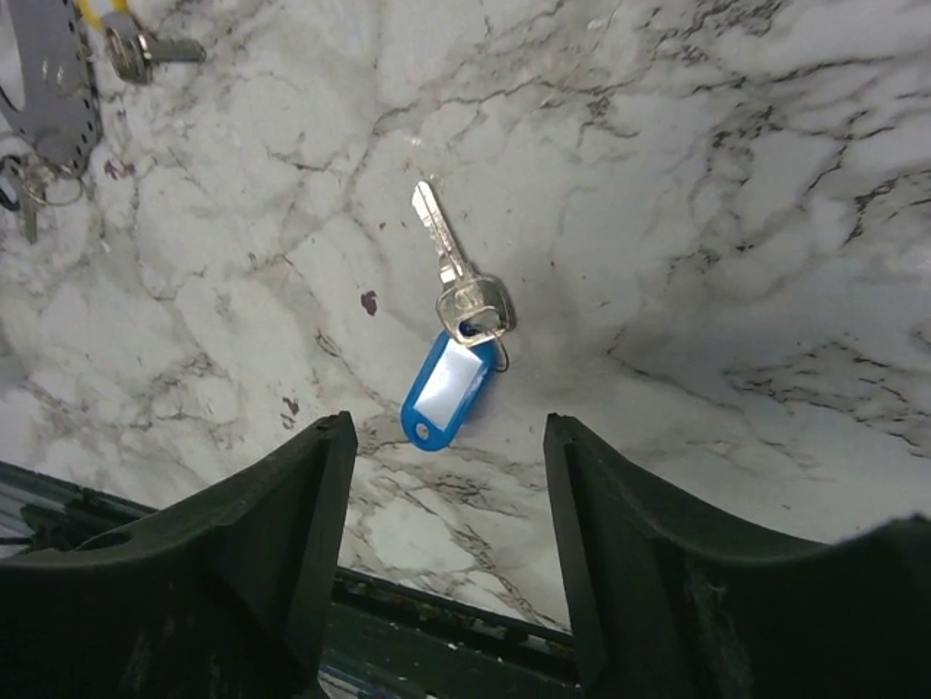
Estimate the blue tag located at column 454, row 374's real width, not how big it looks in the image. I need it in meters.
0.022 meters

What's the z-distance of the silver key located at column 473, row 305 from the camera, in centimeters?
18.2 centimeters

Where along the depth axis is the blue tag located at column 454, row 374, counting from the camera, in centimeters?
19.1 centimeters

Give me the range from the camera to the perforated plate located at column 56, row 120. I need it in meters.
0.262 meters

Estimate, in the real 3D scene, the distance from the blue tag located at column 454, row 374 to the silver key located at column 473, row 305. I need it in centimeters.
2.5 centimeters

